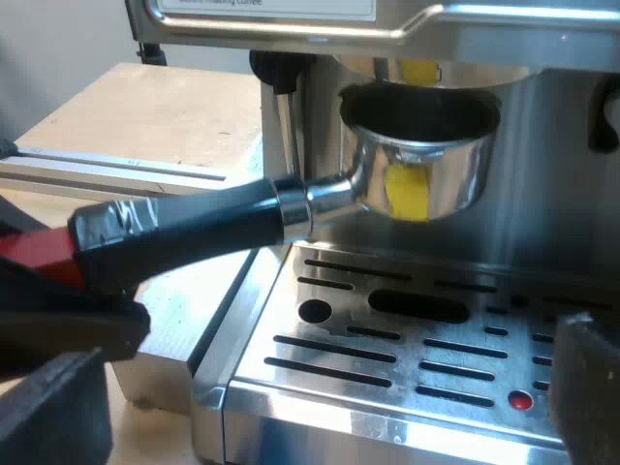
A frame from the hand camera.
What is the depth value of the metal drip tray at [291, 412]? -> 28.5 centimeters
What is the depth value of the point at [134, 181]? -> 50.3 centimeters
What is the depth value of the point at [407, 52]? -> 17.7 centimeters
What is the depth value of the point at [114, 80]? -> 72.4 centimeters
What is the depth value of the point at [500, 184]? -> 32.3 centimeters
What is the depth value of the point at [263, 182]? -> 23.1 centimeters
